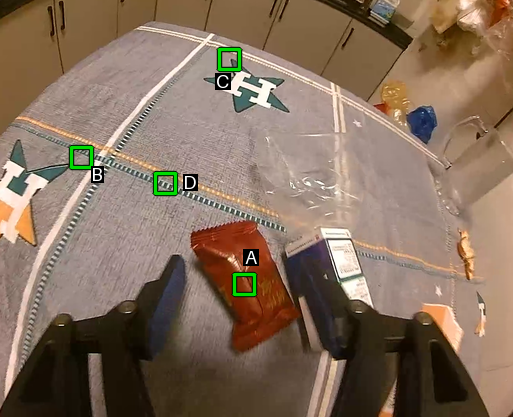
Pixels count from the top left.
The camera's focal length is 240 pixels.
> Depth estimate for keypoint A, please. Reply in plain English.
The distance between the lens and keypoint A is 123 mm.
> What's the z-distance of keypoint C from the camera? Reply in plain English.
In this image, the depth of keypoint C is roughly 277 mm.
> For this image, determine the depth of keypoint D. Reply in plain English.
The depth at keypoint D is 166 mm.
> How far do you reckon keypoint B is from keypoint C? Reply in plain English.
Keypoint B and keypoint C are 231 mm apart.
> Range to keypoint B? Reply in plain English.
Keypoint B is at a depth of 149 mm.
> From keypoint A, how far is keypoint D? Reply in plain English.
The distance from keypoint A to keypoint D is 95 mm.
